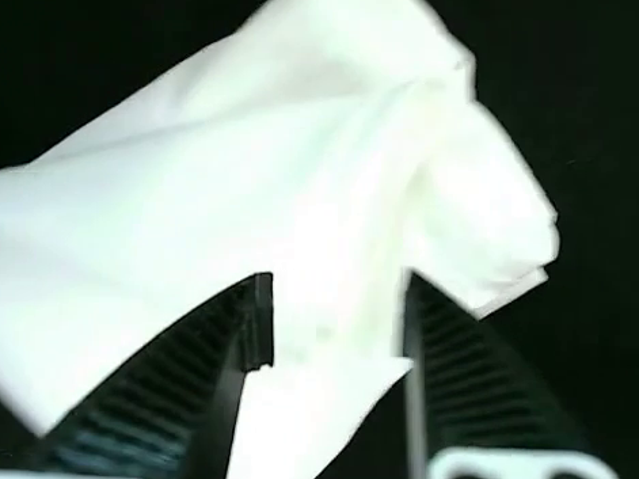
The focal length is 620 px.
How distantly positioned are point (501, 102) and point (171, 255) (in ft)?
0.381

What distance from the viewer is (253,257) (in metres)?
0.195

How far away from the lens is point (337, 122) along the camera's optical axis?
192mm

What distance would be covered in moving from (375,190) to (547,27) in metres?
0.075

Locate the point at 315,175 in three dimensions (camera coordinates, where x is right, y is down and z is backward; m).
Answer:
(-0.001, -0.020, -0.192)

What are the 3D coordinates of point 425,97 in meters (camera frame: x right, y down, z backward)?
(0.033, -0.044, -0.191)

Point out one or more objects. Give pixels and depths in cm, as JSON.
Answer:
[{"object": "white shirt", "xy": [244, 190], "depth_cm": 19.6}]

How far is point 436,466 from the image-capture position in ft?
0.262

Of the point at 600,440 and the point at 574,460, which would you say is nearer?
the point at 574,460

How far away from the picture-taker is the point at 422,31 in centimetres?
19.2

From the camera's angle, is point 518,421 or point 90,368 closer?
point 518,421

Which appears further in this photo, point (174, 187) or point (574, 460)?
point (174, 187)

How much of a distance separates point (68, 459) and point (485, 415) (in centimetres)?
5.7

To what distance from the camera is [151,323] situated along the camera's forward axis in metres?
0.200

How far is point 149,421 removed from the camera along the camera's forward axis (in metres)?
0.090

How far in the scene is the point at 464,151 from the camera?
195 millimetres

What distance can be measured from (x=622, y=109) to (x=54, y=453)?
0.186m

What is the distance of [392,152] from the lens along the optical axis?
0.620 feet
